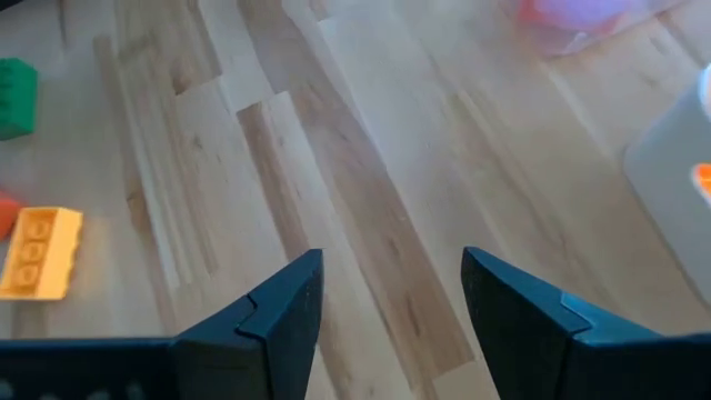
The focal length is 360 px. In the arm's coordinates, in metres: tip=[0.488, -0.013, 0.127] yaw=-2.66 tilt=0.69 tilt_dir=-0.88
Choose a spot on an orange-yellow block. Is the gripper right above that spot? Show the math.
Orange-yellow block: at (46, 237)
Where the gripper would land: (413, 291)
Offset right in the image ≈ -0.259 m
Offset up in the image ≈ 0.037 m
Image right, in the arm's axes = (cos(yaw), sin(yaw)) = (cos(-2.66), sin(-2.66)) = (-0.886, -0.463)
Image up, in the arm's axes = (-sin(yaw), cos(yaw)) = (0.463, -0.886)
Move = offset right × image right + offset up × image up = -0.259 × (-0.886, -0.463) + 0.037 × (0.463, -0.886) = (0.247, 0.087) m
Target = tip + move = (0.488, -0.013) + (0.247, 0.087) = (0.735, 0.074) m
Length of the move = √(0.247² + 0.087²) = 0.262 m
Lined up (within 0.02 m)? 0.262 ≥ 0.02, so no
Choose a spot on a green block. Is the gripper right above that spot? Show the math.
Green block: at (18, 73)
Where the gripper would land: (413, 291)
Offset right in the image ≈ -0.332 m
Offset up in the image ≈ 0.184 m
Image right, in the arm's axes = (cos(yaw), sin(yaw)) = (cos(-2.66), sin(-2.66)) = (-0.886, -0.463)
Image up, in the arm's axes = (-sin(yaw), cos(yaw)) = (0.463, -0.886)
Move = offset right × image right + offset up × image up = -0.332 × (-0.886, -0.463) + 0.184 × (0.463, -0.886) = (0.379, -0.009) m
Target = tip + move = (0.488, -0.013) + (0.379, -0.009) = (0.867, -0.022) m
Length of the move = √(0.379² + (-0.009)²) = 0.379 m
Lined up (within 0.02 m)? 0.379 ≥ 0.02, so no
